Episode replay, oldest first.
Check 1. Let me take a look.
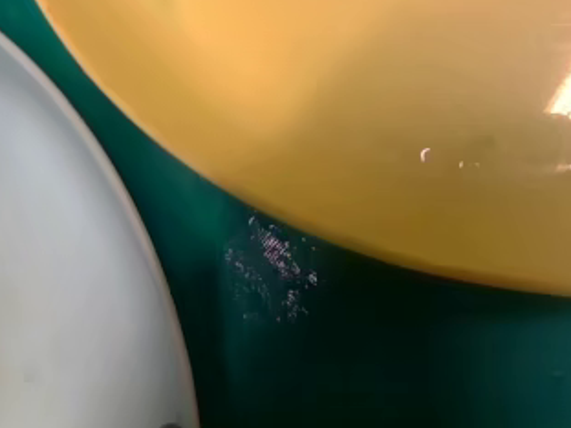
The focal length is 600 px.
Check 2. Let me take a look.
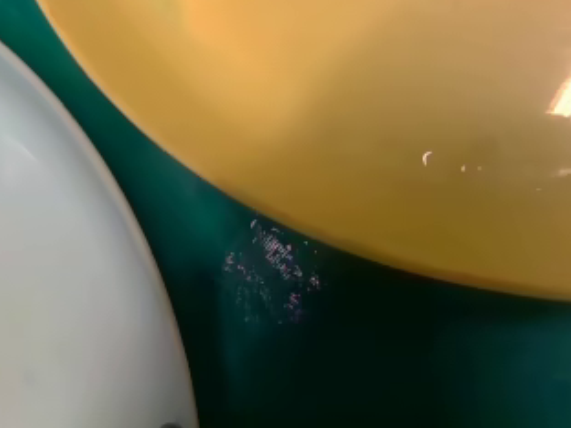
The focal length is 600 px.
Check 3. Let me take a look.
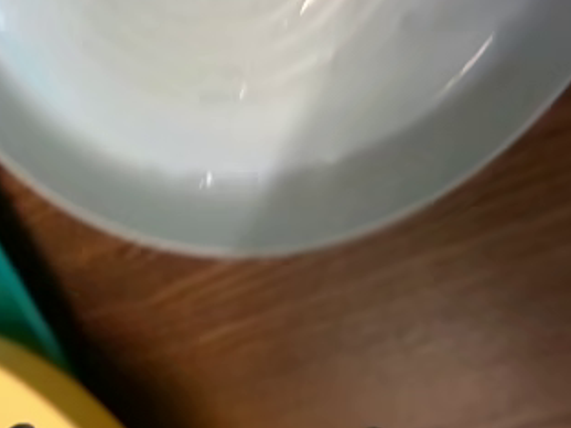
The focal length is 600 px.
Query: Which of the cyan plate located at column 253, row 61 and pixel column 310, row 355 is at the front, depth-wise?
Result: cyan plate located at column 253, row 61
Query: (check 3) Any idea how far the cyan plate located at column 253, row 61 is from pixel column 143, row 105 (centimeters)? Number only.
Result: 3.5
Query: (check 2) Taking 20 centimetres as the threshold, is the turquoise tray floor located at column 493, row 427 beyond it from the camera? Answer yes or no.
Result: no
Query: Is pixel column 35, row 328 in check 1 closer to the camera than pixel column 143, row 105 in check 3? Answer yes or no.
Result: yes
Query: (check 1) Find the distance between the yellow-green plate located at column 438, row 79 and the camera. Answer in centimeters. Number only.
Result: 9.8
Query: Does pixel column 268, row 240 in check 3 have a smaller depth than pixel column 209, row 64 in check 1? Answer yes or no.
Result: no
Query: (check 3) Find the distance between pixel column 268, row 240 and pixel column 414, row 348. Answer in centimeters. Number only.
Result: 5.5
